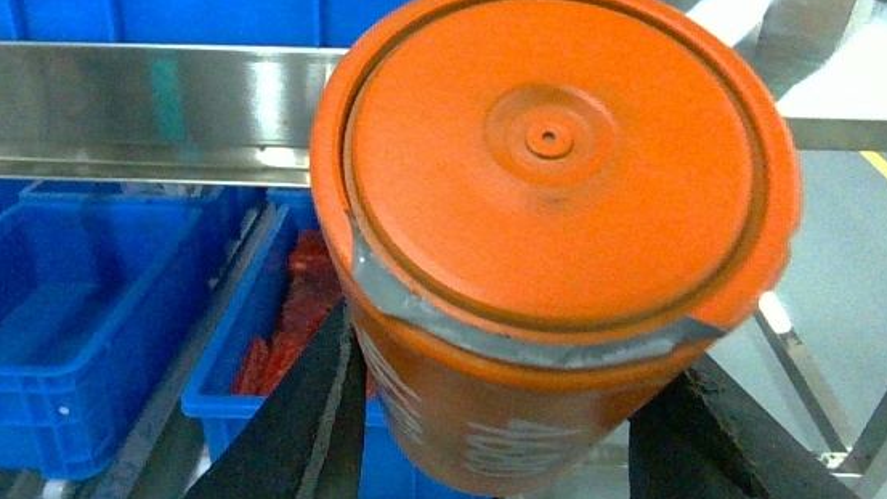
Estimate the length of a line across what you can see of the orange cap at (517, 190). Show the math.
Actual size ≈ 4.6 cm
Edges: (376, 26), (676, 375)
Size in the image = √((676 − 376)² + (375 − 26)²) = 460 px
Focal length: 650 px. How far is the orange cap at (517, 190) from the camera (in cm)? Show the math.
Depth = focal length × actual size ÷ size in the image = 650 × 4.6 ÷ 460 = 6.5 cm
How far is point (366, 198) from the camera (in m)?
0.062
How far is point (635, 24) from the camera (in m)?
0.067
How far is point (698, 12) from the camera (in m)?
0.907
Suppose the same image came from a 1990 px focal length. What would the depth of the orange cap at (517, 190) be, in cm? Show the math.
Depth = focal length × actual size ÷ size in the image = 1990 × 4.6 ÷ 460 = 19.9 cm
